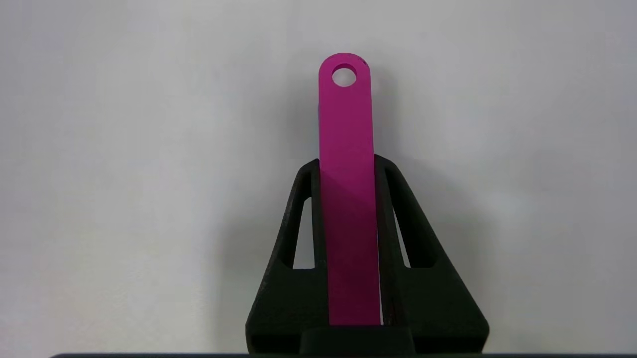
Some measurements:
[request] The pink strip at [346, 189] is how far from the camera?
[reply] approx. 118 mm
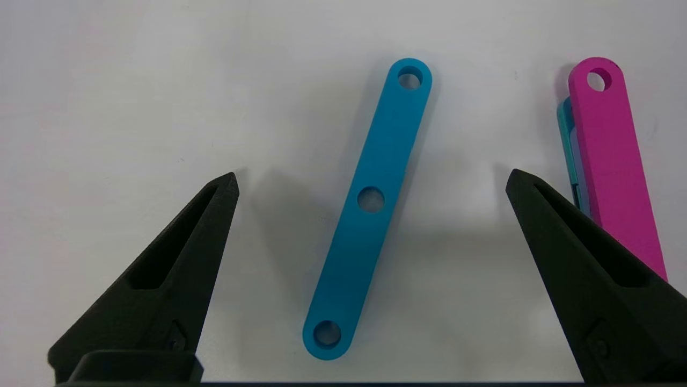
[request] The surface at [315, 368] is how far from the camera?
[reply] approx. 129 mm
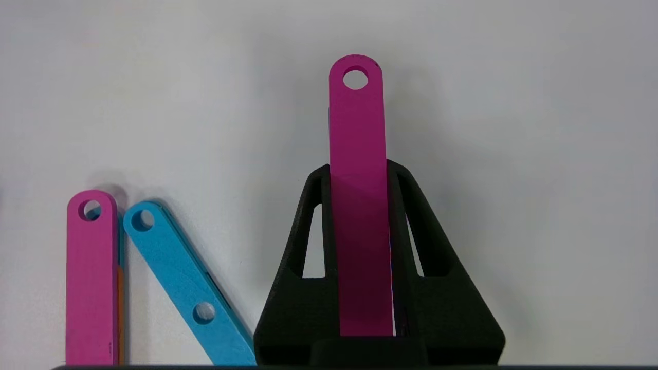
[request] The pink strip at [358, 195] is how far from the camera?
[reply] approx. 120 mm
